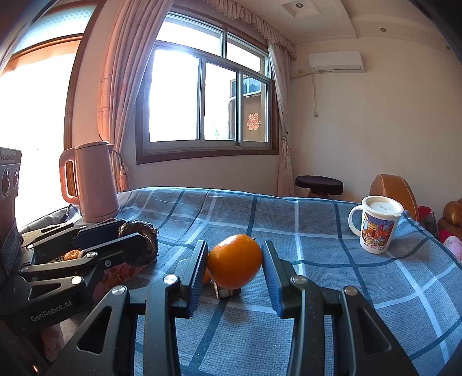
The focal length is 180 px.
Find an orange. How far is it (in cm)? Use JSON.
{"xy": [234, 260], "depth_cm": 10.3}
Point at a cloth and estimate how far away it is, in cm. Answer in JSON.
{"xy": [246, 324], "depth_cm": 16.1}
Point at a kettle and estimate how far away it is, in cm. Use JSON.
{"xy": [97, 201], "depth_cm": 39.7}
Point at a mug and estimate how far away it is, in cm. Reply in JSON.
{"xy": [382, 212], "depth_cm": 24.2}
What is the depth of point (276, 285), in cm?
7.5
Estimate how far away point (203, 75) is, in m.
1.35
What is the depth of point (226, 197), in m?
0.46
